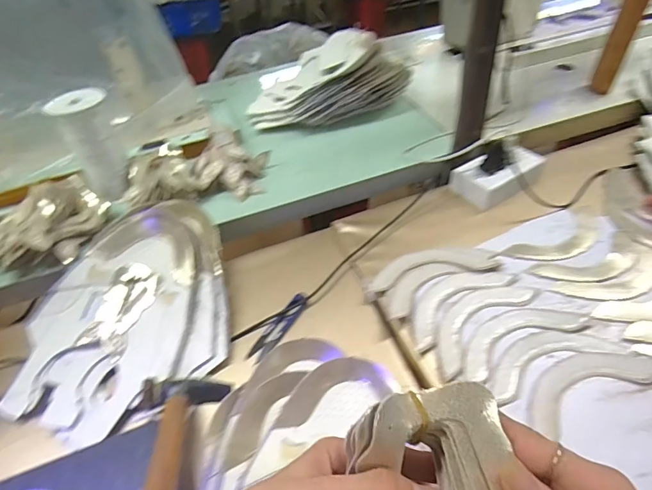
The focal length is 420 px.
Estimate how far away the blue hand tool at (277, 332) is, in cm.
50.4
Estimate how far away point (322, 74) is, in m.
0.76
